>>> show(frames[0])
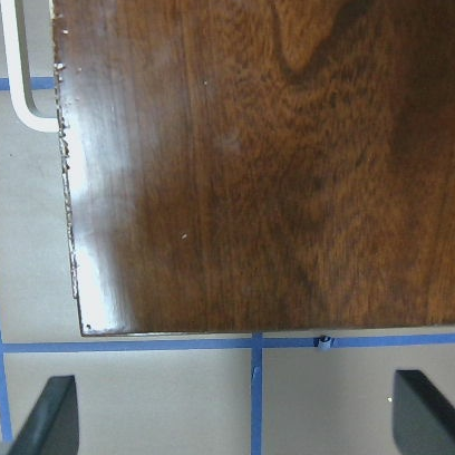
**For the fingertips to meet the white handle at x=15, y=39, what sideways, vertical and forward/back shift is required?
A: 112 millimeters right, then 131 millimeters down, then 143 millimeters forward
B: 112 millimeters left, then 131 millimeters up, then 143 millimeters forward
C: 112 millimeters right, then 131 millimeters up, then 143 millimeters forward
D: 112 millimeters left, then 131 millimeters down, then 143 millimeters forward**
B

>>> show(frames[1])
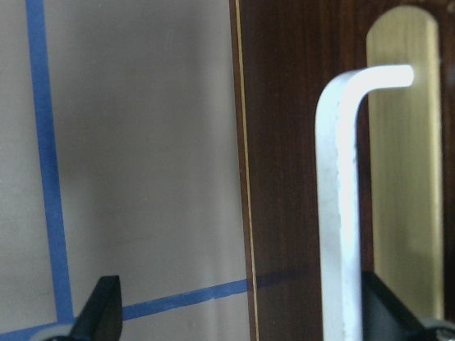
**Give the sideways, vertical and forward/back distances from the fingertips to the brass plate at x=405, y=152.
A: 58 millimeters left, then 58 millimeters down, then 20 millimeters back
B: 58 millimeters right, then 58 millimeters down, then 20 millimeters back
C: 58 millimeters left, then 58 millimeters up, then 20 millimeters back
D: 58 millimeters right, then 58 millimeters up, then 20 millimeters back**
D

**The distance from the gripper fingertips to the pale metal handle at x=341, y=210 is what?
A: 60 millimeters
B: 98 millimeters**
A

